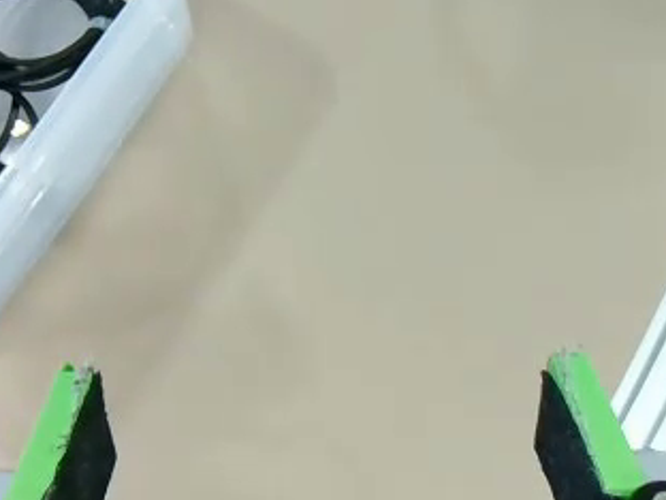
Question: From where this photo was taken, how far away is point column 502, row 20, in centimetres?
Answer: 50.4cm.

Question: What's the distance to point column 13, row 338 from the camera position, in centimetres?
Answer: 48.9cm.

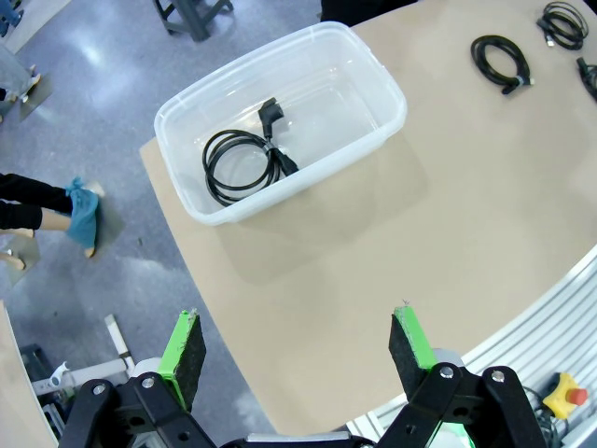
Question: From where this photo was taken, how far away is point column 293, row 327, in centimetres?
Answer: 50.5cm.

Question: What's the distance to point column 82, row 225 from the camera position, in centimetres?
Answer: 147.4cm.

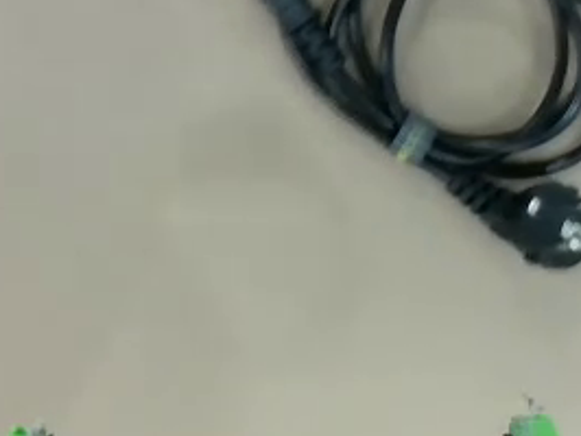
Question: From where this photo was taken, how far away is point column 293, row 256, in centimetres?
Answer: 33.7cm.

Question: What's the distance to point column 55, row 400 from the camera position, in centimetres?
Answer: 34.0cm.

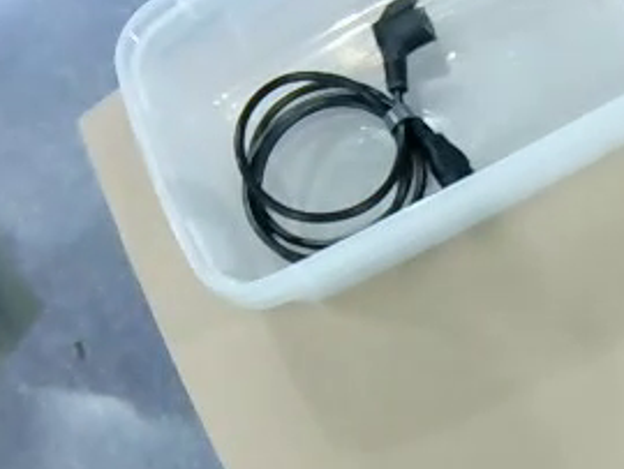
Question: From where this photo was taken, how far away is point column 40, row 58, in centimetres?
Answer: 187.2cm.

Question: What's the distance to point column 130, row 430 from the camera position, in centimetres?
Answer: 156.8cm.

